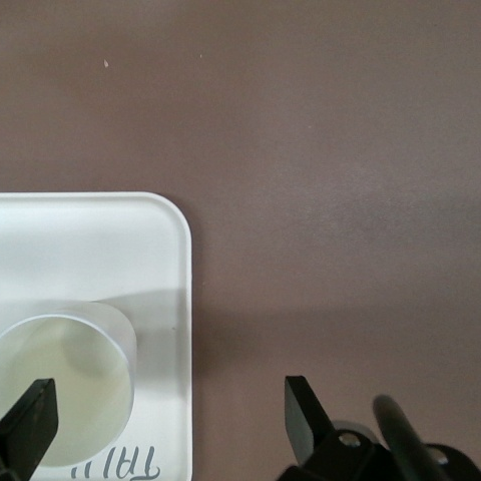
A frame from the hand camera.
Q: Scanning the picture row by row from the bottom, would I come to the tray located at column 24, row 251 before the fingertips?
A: no
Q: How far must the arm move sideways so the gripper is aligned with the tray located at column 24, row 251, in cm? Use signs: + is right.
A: -10.7
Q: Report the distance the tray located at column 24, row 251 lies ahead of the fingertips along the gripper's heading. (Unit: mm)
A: 111
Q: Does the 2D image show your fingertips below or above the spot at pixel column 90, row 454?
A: above
